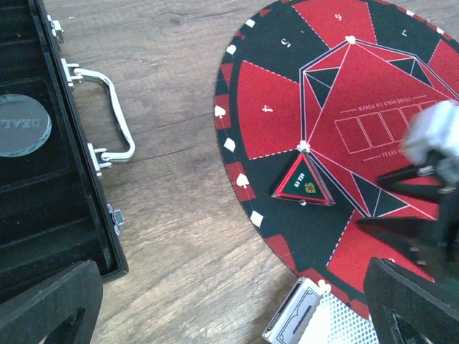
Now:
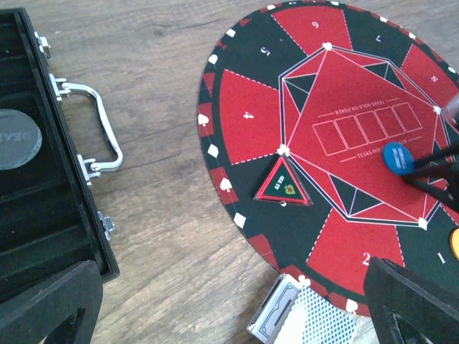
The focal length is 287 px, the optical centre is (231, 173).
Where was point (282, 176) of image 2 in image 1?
[302, 174]
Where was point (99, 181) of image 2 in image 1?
[110, 173]
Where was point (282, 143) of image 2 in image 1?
[303, 139]
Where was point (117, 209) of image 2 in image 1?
[128, 203]
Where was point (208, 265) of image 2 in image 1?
[222, 266]
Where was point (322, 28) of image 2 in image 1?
[346, 20]
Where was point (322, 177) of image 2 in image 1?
[344, 176]
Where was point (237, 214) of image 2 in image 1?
[254, 212]
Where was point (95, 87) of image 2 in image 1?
[108, 75]
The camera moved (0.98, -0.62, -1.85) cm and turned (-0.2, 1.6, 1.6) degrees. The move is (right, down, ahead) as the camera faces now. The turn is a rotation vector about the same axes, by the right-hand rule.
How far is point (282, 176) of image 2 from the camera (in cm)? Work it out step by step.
Match in image 1: (302, 174)
Lens distortion: small
Corrected for the turn = (302, 174) rotated by (0.2, -1.6, -1.6) degrees = (294, 171)
Parallax in x = 294 - 282 = 12 px
Pixels from centre = 294 - 231 = 63 px
Depth = (focal length × move right - pixels from centre × move ahead) / parallax = (287 × 0.98 - 63 × (-1.85)) / 12 = (281.26 - (-116.55)) / 12 = 397.81 / 12 = 33.2 cm
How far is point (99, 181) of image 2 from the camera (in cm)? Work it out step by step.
Match in image 1: (110, 173)
Lens distortion: small
Corrected for the turn = (110, 173) rotated by (0.2, -1.6, -1.6) degrees = (100, 176)
Parallax in y = 176 - 181 = -5 px, too small to triangulate
Estimated depth ≈ 28.9 cm
